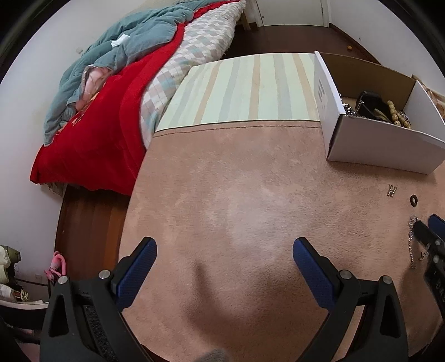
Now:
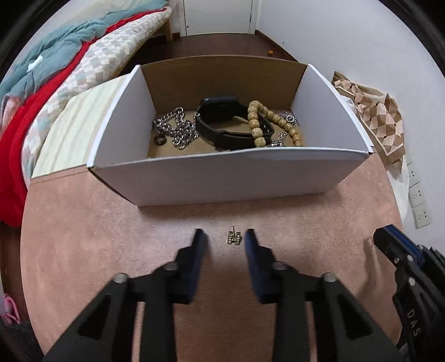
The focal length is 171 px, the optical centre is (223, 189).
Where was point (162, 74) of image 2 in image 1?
[332, 63]
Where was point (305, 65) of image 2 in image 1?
[414, 80]
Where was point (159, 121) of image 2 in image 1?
hidden
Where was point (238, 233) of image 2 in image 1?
[392, 189]
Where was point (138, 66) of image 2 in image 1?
[317, 52]
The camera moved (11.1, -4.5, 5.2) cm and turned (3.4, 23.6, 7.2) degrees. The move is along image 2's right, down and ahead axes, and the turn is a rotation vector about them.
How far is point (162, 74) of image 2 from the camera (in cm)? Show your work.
In image 1: (332, 63)
Lens distortion: too large to triangulate
Depth by eye ≈ 13.5 cm
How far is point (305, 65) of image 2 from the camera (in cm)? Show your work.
In image 1: (414, 80)
Lens distortion: too large to triangulate
Depth by eye ≈ 13.1 cm
